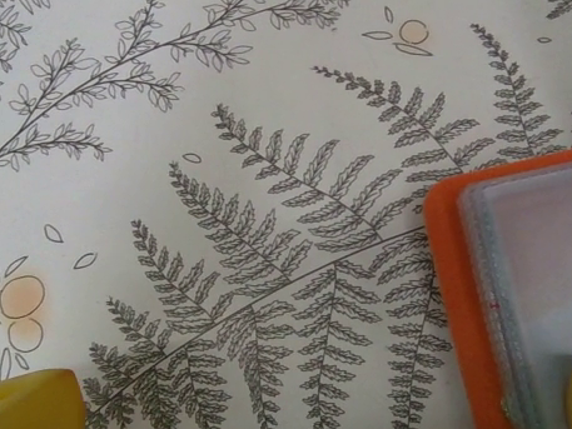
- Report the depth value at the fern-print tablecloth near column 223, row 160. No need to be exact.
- 0.13 metres
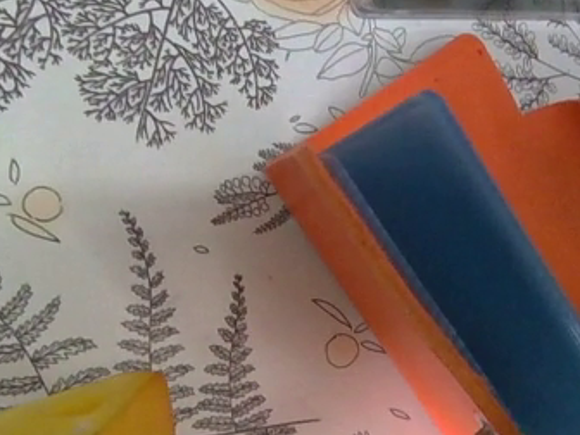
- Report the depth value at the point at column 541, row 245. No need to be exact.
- 0.18 metres
